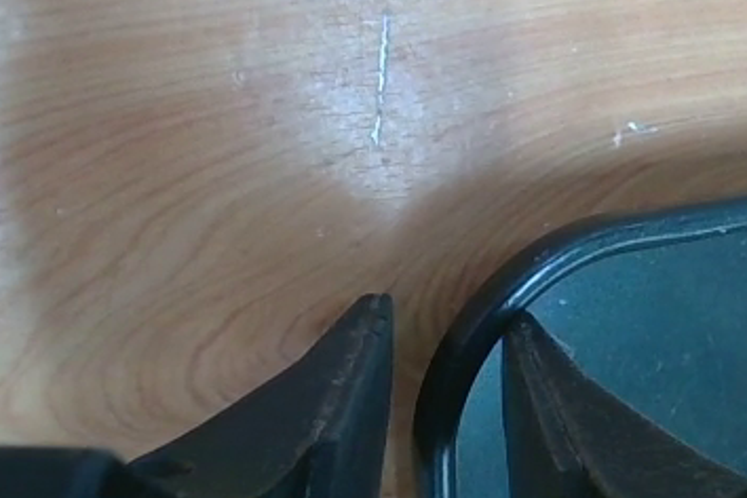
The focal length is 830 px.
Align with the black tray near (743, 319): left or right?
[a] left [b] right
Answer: b
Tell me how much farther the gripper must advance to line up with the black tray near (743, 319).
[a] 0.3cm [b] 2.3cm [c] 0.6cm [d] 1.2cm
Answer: b
